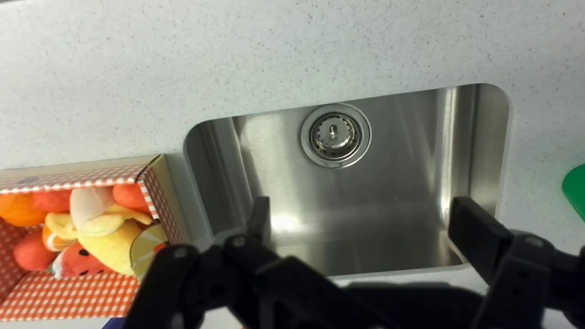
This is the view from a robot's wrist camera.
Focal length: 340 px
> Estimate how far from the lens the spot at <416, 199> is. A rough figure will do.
Around 55 cm.
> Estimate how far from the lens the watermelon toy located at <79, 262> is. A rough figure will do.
Around 40 cm.
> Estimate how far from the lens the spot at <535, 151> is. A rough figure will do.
Around 39 cm.
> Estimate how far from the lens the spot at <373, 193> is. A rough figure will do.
Around 56 cm.
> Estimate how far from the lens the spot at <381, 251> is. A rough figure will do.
Around 54 cm.
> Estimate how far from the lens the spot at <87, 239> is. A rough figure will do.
Around 36 cm.
